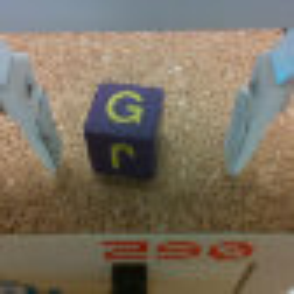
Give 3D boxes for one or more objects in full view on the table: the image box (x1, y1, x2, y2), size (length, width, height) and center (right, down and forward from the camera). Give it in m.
- purple letter cube: [84, 84, 164, 178], [0.036, 0.036, 0.036], [-0.011, -0.008, 0.198] m

